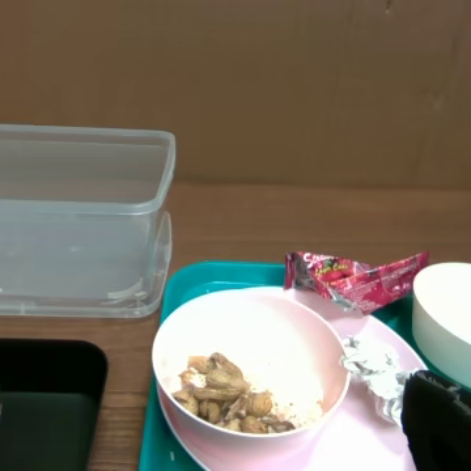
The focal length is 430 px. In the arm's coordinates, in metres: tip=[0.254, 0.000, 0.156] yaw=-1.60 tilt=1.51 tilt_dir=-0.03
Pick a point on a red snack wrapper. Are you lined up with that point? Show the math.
Red snack wrapper: pixel (363, 287)
Going straight down, the gripper lands: below the picture
Error right in the picture ≈ 0.144 m
Error up in the picture ≈ 0.229 m
Picture right, in the arm's axes = (cos(yaw), sin(yaw)) = (cos(-1.60), sin(-1.60)) = (-0.029, -1.000)
Picture up, in the arm's axes = (-sin(yaw), cos(yaw)) = (1.000, -0.029)
Move = error right · picture right + error up · picture up = 0.144 · (-0.029, -1.000) + 0.229 · (1.000, -0.029) = (0.225, -0.151) m
New position = tip + move = (0.254, 0.000) + (0.225, -0.151) = (0.479, -0.151) m
Distance to move = √(0.225² + (-0.151)²) = 0.271 m
Lined up (within 0.02 m)? 0.271 ≥ 0.02, so no
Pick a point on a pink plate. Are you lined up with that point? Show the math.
Pink plate: pixel (360, 442)
Going straight down, the gripper lands: below the picture
Error right in the picture ≈ 0.106 m
Error up in the picture ≈ 0.097 m
Picture right, in the arm's axes = (cos(yaw), sin(yaw)) = (cos(-1.60), sin(-1.60)) = (-0.029, -1.000)
Picture up, in the arm's axes = (-sin(yaw), cos(yaw)) = (1.000, -0.029)
Move = error right · picture right + error up · picture up = 0.106 · (-0.029, -1.000) + 0.097 · (1.000, -0.029) = (0.094, -0.109) m
New position = tip + move = (0.254, 0.000) + (0.094, -0.109) = (0.348, -0.109) m
Distance to move = √(0.094² + (-0.109)²) = 0.144 m
Lined up (within 0.02 m)? 0.144 ≥ 0.02, so no
